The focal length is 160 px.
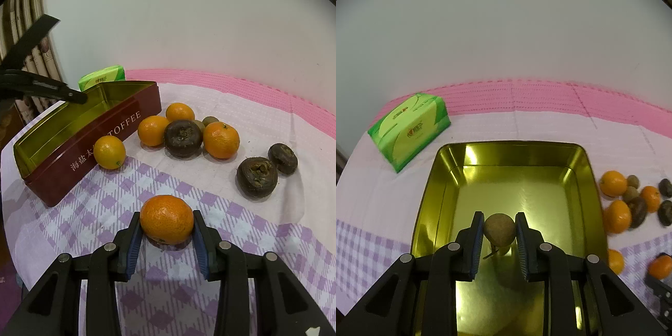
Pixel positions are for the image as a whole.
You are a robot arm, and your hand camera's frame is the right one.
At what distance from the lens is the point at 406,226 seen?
0.170 metres

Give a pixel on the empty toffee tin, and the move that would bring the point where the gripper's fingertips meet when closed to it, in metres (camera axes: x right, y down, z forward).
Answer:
(426,201), offset (-0.075, -0.006, 0.017)

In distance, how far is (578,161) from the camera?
179 mm

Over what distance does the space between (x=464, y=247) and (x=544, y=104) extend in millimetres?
302

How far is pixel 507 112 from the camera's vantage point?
0.288 metres

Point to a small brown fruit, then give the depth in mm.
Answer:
(500, 229), 102 mm

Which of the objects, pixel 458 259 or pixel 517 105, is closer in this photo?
pixel 458 259

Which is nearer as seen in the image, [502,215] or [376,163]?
[502,215]

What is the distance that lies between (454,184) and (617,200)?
20.8cm

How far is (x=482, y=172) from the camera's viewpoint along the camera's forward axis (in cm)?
21.1

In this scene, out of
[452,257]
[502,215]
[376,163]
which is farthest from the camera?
[376,163]

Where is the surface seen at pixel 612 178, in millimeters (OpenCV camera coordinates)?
(137, 12, 167)

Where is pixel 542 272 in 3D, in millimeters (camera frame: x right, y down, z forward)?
(19, 50, 64)

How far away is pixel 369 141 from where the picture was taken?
0.931 feet

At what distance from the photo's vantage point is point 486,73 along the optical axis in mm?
359

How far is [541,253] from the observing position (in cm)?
7.3

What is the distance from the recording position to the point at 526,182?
20.0cm

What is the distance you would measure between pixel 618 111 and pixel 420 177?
1.447 feet

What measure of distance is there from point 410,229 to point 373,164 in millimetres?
174
